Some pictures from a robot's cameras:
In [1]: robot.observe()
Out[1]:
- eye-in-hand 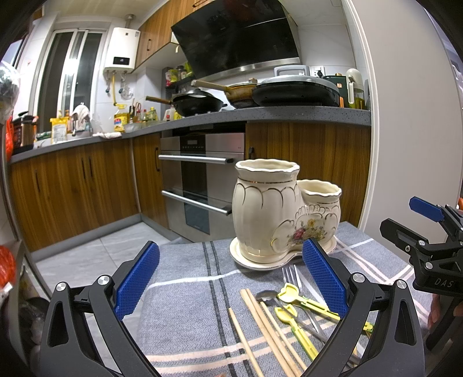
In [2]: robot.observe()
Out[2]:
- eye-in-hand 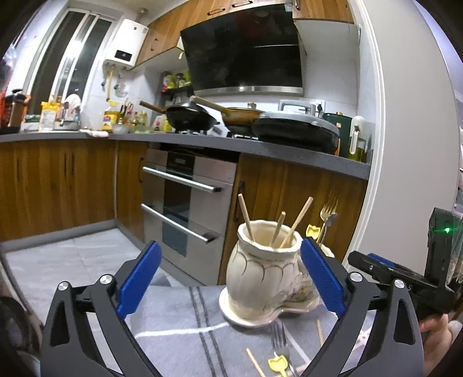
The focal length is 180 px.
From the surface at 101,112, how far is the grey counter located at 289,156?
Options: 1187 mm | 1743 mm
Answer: 1743 mm
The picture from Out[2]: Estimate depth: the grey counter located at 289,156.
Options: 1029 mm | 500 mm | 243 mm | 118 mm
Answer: 500 mm
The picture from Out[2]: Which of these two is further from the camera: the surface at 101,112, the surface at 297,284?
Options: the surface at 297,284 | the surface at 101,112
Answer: the surface at 101,112
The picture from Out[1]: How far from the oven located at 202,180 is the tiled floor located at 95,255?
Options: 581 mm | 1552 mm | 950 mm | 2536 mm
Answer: 950 mm
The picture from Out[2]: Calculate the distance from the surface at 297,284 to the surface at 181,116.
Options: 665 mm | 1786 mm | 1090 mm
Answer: 1090 mm
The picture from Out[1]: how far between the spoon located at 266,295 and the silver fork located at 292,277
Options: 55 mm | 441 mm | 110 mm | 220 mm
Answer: 55 mm
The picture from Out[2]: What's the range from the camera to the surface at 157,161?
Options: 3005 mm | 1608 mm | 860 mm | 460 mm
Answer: 860 mm
